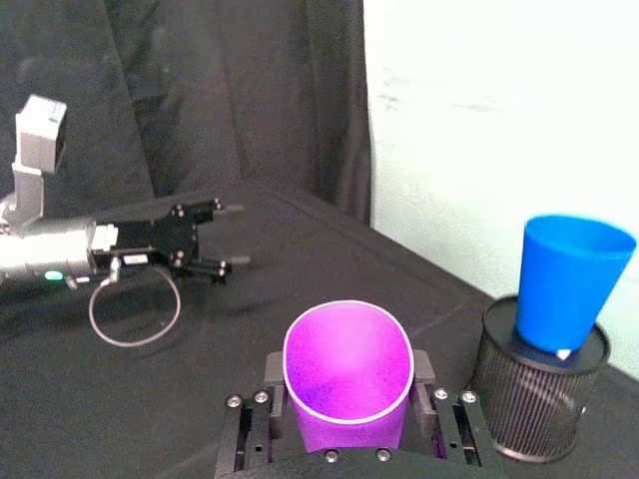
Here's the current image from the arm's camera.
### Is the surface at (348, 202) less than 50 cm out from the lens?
no

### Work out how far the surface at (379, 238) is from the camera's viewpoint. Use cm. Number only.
63.3

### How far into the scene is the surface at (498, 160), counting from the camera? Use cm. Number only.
73.1

